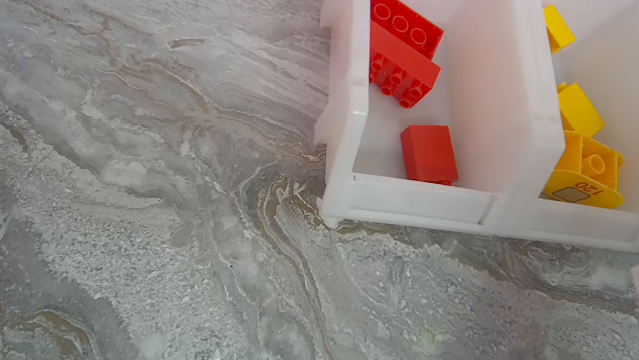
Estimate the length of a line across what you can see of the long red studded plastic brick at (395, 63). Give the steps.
Real span ≈ 3.3 cm
Edge pixels: (379, 87), (407, 46)
Apparent span = √((407 − 379)² + (87 − 46)²) = 50 px
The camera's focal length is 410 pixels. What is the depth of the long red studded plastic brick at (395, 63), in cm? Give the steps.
Depth = focal length × real span / apparent span = 410 × 3.3 / 50 = 27.1 cm
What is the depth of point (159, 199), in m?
0.246
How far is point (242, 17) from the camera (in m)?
0.301
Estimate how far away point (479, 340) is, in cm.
27.1
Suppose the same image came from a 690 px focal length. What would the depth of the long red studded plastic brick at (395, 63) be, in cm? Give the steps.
Depth = focal length × real span / apparent span = 690 × 3.3 / 50 = 45.5 cm
